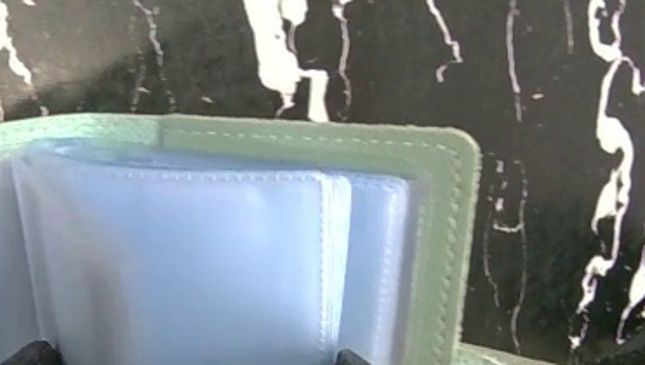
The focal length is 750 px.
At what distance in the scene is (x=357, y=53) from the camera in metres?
0.20

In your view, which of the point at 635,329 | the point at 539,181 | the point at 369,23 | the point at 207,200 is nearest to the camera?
the point at 207,200

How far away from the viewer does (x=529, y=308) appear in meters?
0.29

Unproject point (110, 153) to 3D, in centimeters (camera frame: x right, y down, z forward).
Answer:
(-4.1, -0.6, 14.1)

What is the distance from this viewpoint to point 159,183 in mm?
127

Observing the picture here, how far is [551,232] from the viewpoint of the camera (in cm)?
28.7

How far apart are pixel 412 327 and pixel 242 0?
3.20 inches

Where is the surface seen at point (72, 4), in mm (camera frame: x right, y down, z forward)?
(-49, -35, 145)

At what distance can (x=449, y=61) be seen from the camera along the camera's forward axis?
0.23m

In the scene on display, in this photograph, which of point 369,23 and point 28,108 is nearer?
point 28,108

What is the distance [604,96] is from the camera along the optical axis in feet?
0.94

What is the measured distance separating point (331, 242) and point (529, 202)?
153mm

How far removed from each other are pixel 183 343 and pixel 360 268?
0.04 metres

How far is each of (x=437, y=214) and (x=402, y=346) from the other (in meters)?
0.03

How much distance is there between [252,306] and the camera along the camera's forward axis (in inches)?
5.32

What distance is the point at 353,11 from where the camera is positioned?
0.643ft

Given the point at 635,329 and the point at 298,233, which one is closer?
the point at 298,233

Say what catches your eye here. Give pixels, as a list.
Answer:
- clear bluish pockets [192, 280]
